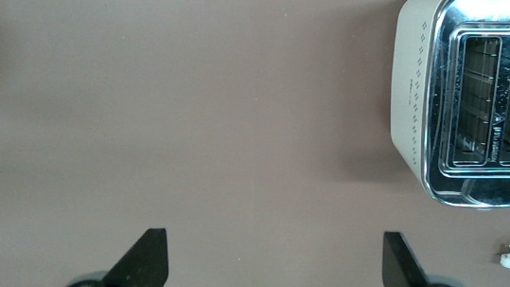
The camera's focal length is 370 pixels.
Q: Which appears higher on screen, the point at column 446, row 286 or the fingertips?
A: the fingertips
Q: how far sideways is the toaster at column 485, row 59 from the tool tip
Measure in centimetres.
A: right: 21.3
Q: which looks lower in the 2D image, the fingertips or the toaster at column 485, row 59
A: the fingertips
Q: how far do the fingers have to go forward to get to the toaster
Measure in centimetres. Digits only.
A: 24.2
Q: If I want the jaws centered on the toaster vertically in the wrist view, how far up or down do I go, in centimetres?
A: up: 8.3
